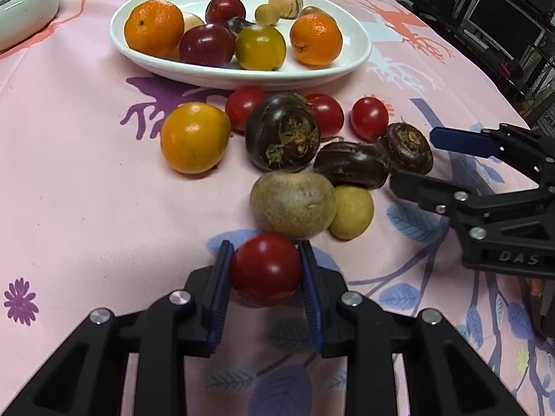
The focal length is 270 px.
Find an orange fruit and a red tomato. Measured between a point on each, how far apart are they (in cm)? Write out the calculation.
Orange fruit: pixel (195, 138), depth ≈ 12.9 cm
Red tomato: pixel (266, 268), depth ≈ 10.0 cm
Gap across the image ≈ 6.5 cm
Depth gap = 12.9 − 10.0 = 2.9 cm
Straight-line distance = √(gap across the image² + depth gap²) = √(6.5² + 2.9²) = 7.1 cm
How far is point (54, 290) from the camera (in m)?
0.098
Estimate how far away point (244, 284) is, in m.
0.101
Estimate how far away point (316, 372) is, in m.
0.100
